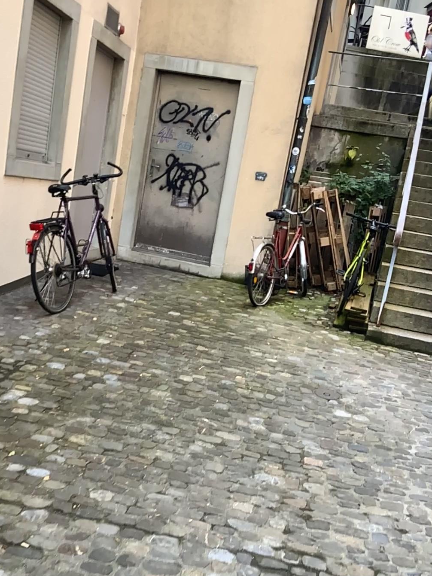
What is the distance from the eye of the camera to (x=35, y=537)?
2.51 m

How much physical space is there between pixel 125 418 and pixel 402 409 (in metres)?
1.87

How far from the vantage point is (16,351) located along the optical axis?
4474 mm

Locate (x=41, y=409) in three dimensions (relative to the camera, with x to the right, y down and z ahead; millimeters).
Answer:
(-938, 653, 3669)

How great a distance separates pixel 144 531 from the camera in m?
2.64

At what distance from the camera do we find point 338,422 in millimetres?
4102

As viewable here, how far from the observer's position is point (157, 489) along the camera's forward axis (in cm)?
299

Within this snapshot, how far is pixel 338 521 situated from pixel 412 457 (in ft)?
3.19

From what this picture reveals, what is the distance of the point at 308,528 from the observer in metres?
2.83

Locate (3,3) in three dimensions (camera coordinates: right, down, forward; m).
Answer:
(-1.48, -1.98, 4.82)

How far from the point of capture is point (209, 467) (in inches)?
129

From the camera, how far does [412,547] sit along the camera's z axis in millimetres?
2797

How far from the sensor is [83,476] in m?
3.01

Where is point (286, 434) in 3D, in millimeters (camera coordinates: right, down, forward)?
(395, 821, 3814)
